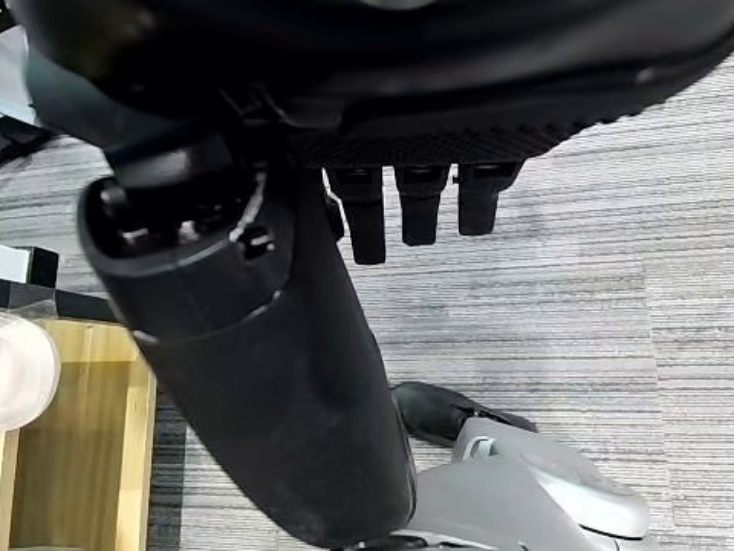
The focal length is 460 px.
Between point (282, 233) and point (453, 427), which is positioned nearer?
point (282, 233)

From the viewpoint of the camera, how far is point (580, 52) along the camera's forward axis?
47 mm

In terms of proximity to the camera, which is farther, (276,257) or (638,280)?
(638,280)

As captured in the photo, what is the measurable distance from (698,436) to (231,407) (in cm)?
62.5

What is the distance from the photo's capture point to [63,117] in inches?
2.11

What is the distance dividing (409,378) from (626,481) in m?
0.28

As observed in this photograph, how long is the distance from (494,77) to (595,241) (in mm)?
600

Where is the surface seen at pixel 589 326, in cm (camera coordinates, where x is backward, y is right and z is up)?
(-56.4, 27.4, -6.3)

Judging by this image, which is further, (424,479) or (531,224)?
(531,224)

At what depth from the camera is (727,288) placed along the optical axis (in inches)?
21.34

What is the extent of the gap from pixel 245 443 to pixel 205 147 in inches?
1.84

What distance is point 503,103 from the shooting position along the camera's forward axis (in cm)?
5.2

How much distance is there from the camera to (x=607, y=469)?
533mm

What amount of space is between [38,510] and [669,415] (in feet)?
2.48

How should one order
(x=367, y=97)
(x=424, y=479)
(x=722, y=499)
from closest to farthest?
1. (x=367, y=97)
2. (x=424, y=479)
3. (x=722, y=499)

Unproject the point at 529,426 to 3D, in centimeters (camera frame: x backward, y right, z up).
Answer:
(-54.6, 19.5, -18.0)

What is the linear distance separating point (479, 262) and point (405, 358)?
0.523 ft

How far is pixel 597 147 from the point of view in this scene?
0.60 meters

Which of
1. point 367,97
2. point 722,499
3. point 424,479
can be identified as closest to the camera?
point 367,97

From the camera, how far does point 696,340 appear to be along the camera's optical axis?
53.9 centimetres

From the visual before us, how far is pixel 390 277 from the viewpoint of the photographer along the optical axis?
62.5cm

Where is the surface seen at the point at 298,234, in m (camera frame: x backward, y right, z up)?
(-0.065, -0.010, 0.006)

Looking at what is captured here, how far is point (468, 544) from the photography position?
139 millimetres
